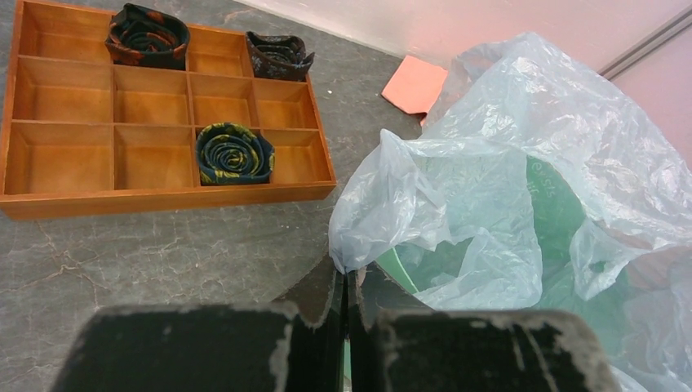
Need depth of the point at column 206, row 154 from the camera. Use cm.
41.2 centimeters

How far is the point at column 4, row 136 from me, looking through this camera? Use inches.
13.2 inches

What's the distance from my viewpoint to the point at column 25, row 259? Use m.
0.342 meters

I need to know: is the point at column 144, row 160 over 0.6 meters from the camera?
no

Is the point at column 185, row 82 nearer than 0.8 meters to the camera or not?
yes

